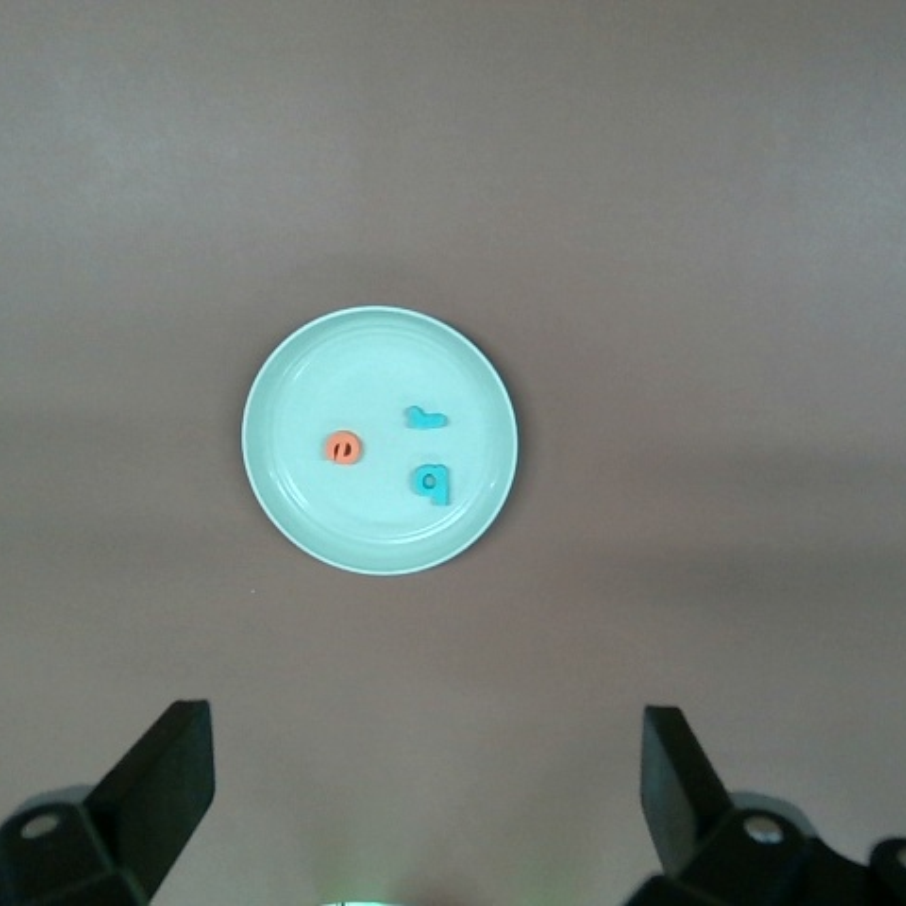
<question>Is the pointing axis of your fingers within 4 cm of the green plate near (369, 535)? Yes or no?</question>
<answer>No</answer>
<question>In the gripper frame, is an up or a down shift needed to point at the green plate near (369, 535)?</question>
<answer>Down</answer>
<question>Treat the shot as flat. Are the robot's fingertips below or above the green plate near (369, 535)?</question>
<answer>Below</answer>
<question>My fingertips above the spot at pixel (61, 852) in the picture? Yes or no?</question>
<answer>Yes</answer>
